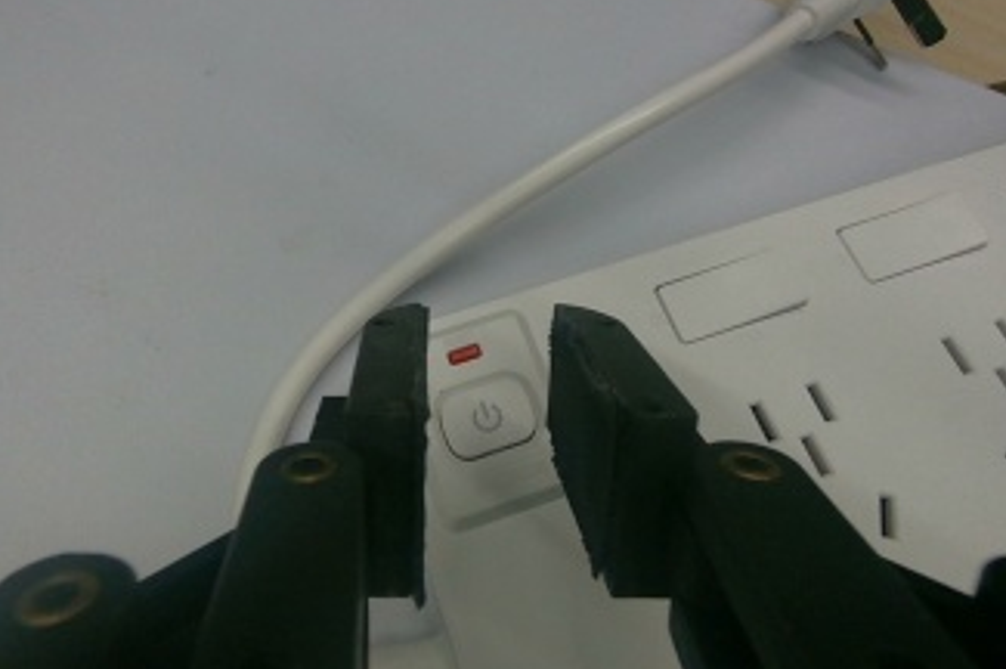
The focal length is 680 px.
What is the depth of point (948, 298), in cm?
13.9
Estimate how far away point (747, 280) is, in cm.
14.1
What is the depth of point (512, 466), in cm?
12.7
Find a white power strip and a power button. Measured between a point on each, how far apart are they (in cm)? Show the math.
White power strip: at (862, 326), depth ≈ 13.7 cm
Power button: at (487, 407), depth ≈ 13.1 cm
Offset in the image plane ≈ 7.9 cm
Depth offset = 13.7 - 13.1 = 0.6 cm
Total distance = √(offset in the image plane² + depth offset²) = √(7.9² + 0.6²) = 7.9 cm
